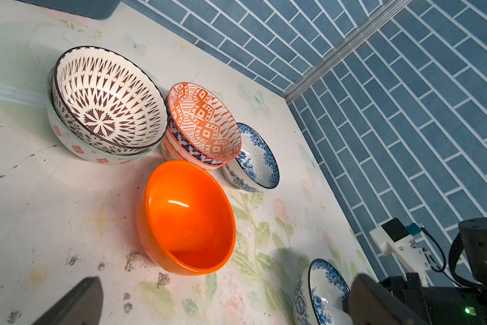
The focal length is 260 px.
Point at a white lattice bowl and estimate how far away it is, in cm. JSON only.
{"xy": [106, 97], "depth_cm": 29.6}
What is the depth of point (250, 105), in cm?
66.8
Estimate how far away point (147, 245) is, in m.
0.231
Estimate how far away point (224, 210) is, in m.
0.297
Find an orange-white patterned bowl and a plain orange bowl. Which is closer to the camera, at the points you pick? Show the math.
Orange-white patterned bowl: pixel (203, 119), depth ≈ 38.7 cm
Plain orange bowl: pixel (185, 220), depth ≈ 29.9 cm
Comparison: 29.9 < 38.7
Closer to the camera: plain orange bowl
